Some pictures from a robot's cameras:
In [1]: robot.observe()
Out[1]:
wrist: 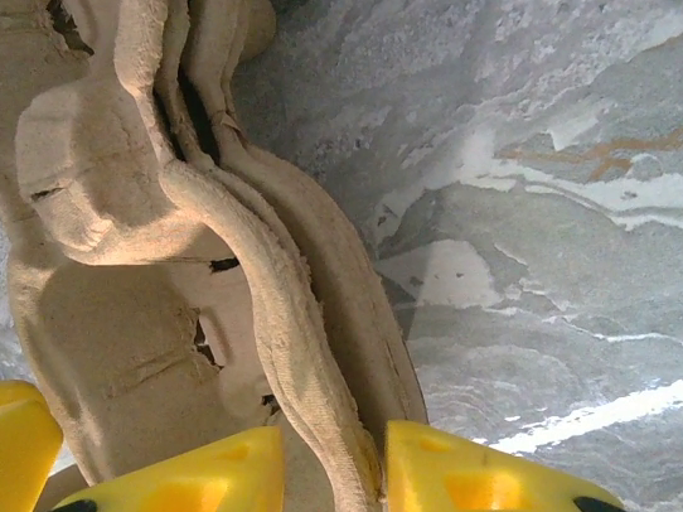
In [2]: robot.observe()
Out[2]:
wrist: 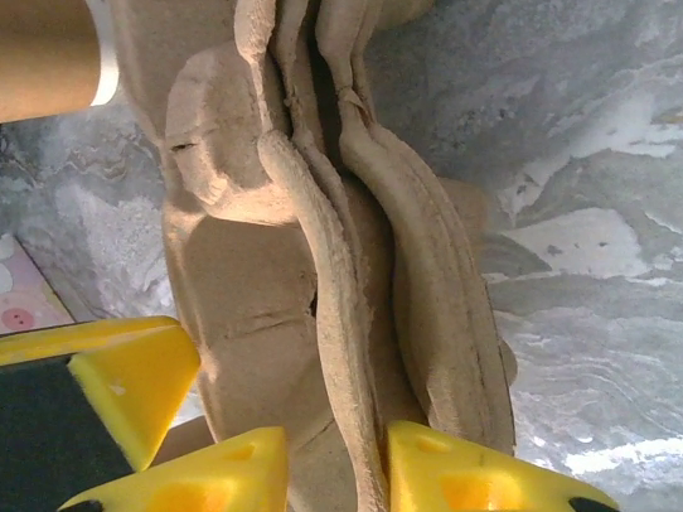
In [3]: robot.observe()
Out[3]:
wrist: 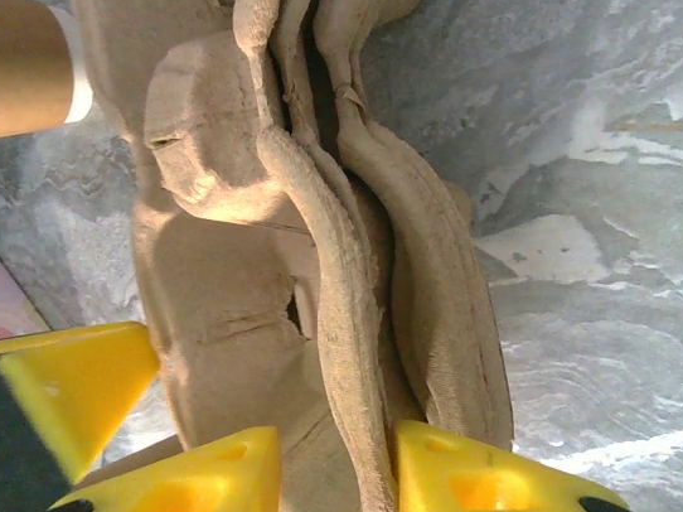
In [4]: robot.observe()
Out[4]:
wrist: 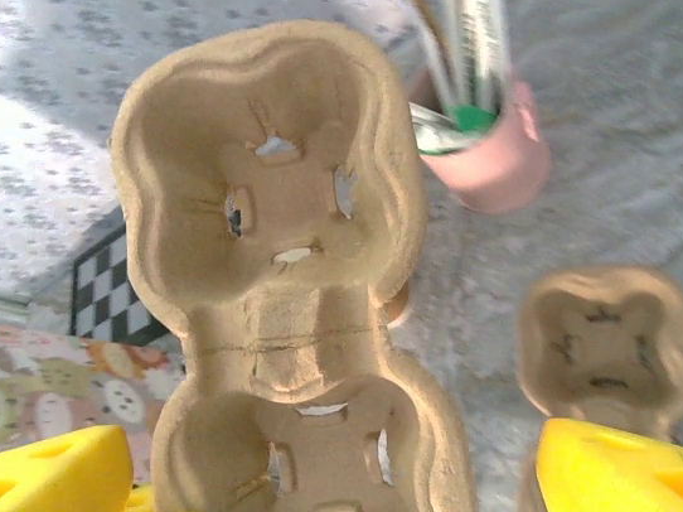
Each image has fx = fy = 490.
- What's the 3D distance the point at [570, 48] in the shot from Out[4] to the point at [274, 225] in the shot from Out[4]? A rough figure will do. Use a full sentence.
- Measured point to point, the point at [570, 48] in the shot from Out[4] and the point at [274, 225] in the shot from Out[4] are 0.40 m apart.
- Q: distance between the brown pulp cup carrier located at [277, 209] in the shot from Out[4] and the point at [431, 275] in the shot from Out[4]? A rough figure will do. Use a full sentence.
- The distance of the brown pulp cup carrier located at [277, 209] in the shot from Out[4] from the point at [431, 275] in the shot from Out[4] is about 0.29 m.
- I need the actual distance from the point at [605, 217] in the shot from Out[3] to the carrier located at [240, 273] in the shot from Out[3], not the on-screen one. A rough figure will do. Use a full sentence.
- The distance separating the point at [605, 217] in the shot from Out[3] and the carrier located at [240, 273] in the shot from Out[3] is roughly 0.10 m.
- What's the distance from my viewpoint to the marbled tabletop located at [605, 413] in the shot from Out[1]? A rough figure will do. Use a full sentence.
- In camera coordinates, the marbled tabletop located at [605, 413] in the shot from Out[1] has a depth of 0.13 m.
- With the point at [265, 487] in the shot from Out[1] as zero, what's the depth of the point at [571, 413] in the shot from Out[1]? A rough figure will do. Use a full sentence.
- Subtracting the depth of the point at [265, 487] in the shot from Out[1] from that of the point at [571, 413] in the shot from Out[1] gives 0.06 m.
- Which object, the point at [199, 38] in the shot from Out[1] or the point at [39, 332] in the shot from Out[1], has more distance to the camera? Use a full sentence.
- Between the point at [39, 332] in the shot from Out[1] and the point at [199, 38] in the shot from Out[1], the one that lies farther from the camera is the point at [39, 332] in the shot from Out[1].
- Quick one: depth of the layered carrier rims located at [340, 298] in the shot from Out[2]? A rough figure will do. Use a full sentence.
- The layered carrier rims located at [340, 298] in the shot from Out[2] is at a depth of 0.08 m.
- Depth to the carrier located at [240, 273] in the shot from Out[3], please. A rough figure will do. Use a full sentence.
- The carrier located at [240, 273] in the shot from Out[3] has a depth from the camera of 0.14 m.
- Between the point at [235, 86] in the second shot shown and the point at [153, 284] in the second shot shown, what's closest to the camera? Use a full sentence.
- Between the point at [153, 284] in the second shot shown and the point at [235, 86] in the second shot shown, the nearer to the camera turns out to be the point at [235, 86] in the second shot shown.
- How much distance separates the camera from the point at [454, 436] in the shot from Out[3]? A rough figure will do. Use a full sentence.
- Seen from the camera, the point at [454, 436] in the shot from Out[3] lies at a depth of 0.08 m.
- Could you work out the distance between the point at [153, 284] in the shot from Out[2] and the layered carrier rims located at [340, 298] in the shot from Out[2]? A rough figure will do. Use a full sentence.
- The estimated distance from the layered carrier rims located at [340, 298] in the shot from Out[2] to the point at [153, 284] in the shot from Out[2] is 0.25 m.
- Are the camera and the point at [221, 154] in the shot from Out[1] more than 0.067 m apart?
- Yep
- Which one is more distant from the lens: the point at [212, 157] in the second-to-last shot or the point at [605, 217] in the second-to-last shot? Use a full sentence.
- Comparing how far the point at [212, 157] in the second-to-last shot and the point at [605, 217] in the second-to-last shot are from the camera, the farther is the point at [605, 217] in the second-to-last shot.
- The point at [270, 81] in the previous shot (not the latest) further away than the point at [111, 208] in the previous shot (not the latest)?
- Nope
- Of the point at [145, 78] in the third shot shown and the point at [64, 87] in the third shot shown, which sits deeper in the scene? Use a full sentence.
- Between the point at [145, 78] in the third shot shown and the point at [64, 87] in the third shot shown, the object deeper in the scene is the point at [64, 87] in the third shot shown.
